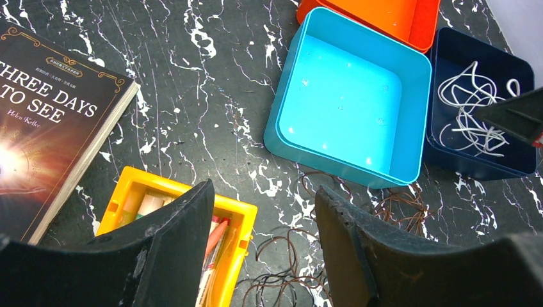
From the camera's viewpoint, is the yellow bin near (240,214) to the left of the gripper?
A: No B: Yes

B: Yes

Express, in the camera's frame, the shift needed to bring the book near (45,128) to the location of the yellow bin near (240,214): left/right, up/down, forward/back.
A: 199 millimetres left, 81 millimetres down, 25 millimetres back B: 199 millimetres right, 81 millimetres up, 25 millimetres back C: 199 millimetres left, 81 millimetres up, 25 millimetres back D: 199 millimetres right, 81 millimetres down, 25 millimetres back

D: 199 millimetres right, 81 millimetres down, 25 millimetres back

